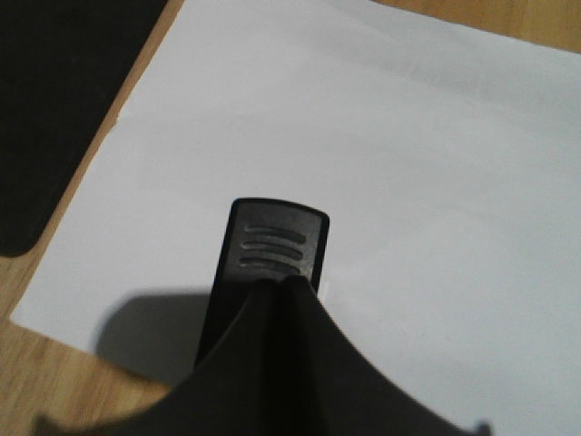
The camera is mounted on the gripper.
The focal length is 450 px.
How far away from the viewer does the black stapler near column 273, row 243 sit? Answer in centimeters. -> 13.3 cm
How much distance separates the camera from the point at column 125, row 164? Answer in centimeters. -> 22.0 cm
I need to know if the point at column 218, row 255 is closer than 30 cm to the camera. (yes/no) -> yes
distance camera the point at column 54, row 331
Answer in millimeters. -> 192 mm
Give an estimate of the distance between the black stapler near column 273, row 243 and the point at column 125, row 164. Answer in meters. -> 0.118 m
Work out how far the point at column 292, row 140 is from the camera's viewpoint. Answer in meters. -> 0.219 m
